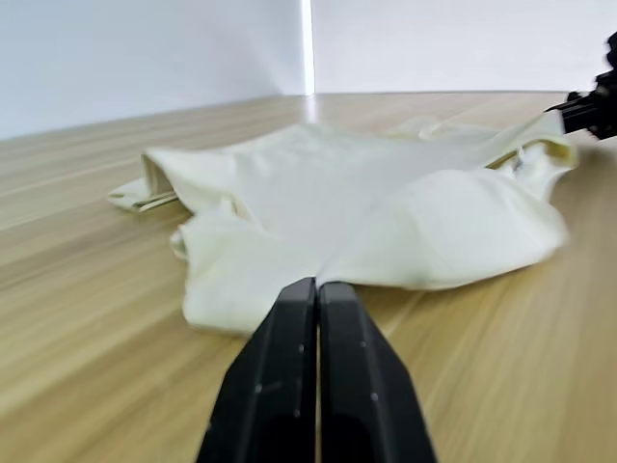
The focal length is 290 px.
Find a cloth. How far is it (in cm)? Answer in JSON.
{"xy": [446, 231], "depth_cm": 14.4}
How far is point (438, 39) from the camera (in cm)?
74.9
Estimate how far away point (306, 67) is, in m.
0.920
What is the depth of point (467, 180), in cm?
16.6
